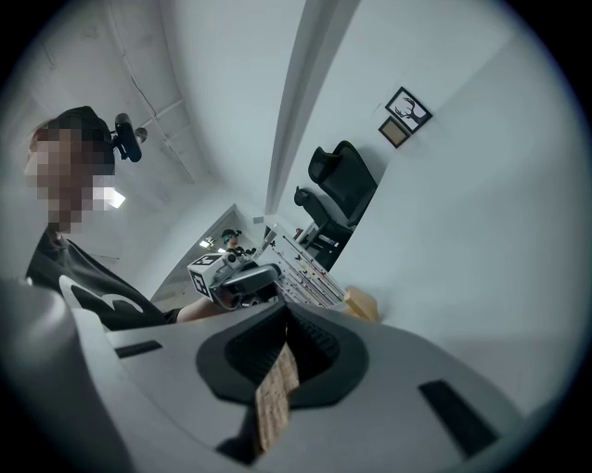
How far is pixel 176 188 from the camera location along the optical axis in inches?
84.97

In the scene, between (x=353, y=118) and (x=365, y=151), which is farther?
(x=365, y=151)

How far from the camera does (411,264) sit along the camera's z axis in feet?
0.534

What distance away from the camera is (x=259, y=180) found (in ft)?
5.116

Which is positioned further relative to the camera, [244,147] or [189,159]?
[189,159]

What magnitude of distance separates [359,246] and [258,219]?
2.371 m

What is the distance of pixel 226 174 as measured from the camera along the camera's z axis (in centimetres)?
203.8

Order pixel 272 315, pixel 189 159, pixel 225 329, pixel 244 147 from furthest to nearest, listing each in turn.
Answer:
pixel 189 159, pixel 244 147, pixel 272 315, pixel 225 329

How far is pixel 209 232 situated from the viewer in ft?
7.561

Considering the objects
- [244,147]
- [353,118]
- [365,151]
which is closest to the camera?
[353,118]

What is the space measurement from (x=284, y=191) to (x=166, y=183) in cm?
218.0

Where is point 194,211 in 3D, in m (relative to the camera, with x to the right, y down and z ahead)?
(-1.841, -0.449, 2.202)

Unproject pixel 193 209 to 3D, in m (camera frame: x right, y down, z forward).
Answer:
(-1.871, -0.503, 2.206)

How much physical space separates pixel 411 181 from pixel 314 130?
0.809 m

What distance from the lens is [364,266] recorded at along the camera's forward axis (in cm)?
26.9

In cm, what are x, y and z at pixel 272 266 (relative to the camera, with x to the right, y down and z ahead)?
(-3.2, 4.1, 18.8)

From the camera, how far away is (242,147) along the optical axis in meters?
1.232

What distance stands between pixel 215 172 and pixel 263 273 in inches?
110.55

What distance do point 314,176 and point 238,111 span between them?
83.3cm

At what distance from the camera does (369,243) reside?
309mm

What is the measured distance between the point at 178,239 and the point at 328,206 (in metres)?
2.487

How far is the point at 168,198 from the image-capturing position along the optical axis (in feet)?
6.862

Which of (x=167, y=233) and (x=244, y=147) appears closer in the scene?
(x=244, y=147)
